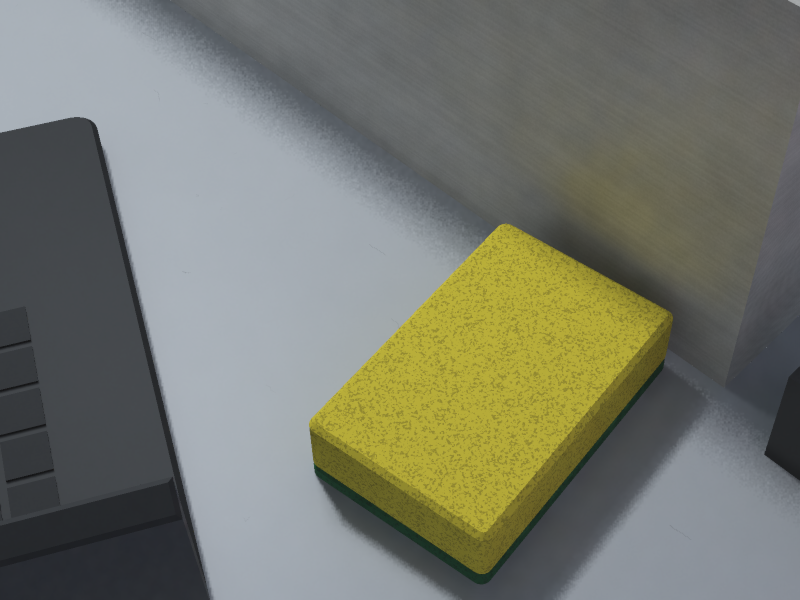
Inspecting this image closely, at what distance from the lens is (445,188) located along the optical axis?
58.5 cm

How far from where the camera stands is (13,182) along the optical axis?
579mm

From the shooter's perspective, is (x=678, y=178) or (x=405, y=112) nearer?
(x=678, y=178)

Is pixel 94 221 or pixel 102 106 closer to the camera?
pixel 94 221

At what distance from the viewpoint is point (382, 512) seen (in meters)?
0.490

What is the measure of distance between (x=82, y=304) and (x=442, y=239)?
13.9 cm

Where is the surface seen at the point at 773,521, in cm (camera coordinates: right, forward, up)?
(12.4, 49.1, -7.4)

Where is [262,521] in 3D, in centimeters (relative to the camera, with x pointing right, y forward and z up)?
(-4.6, 49.5, -7.4)

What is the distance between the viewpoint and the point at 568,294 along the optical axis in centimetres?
51.4

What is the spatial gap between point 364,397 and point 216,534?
0.068 m

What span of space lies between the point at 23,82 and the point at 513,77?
0.236 meters

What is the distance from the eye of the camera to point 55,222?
0.565m

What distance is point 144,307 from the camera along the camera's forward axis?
55.3cm

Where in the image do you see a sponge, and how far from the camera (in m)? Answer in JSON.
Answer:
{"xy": [490, 400], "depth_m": 0.486}

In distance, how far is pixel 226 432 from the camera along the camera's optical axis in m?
0.518

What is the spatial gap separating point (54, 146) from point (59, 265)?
6.4cm

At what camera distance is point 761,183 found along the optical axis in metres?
0.448

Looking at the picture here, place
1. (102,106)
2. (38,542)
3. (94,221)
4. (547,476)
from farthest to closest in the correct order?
(102,106) > (94,221) > (547,476) > (38,542)
